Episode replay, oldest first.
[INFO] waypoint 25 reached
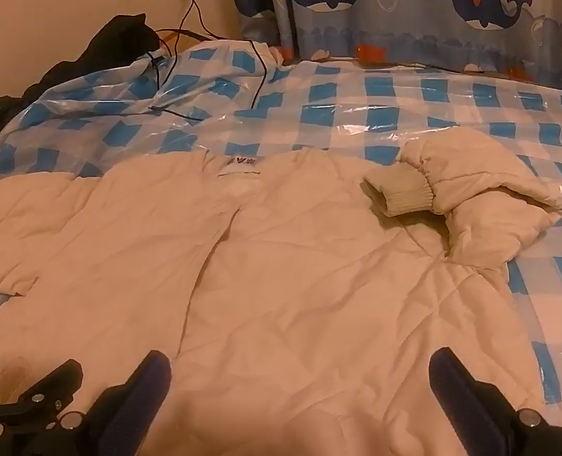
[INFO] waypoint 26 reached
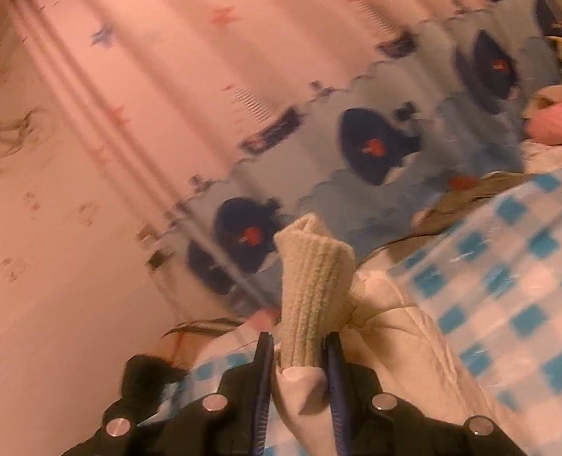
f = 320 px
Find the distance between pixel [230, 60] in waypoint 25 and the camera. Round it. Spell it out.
fifty-nine centimetres
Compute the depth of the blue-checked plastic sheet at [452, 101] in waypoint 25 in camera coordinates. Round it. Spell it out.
fifty-one centimetres
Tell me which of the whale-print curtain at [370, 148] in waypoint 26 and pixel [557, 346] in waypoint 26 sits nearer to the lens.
pixel [557, 346] in waypoint 26
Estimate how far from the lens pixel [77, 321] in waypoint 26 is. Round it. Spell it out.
ninety-six centimetres
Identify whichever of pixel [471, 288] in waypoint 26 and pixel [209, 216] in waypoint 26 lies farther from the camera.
pixel [209, 216] in waypoint 26
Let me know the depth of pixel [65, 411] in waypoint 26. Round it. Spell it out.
sixty-nine centimetres
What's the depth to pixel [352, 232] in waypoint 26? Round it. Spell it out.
ninety-one centimetres
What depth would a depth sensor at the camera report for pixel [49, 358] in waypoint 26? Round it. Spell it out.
seventy-eight centimetres
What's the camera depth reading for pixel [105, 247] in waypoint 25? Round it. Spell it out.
thirty-one centimetres
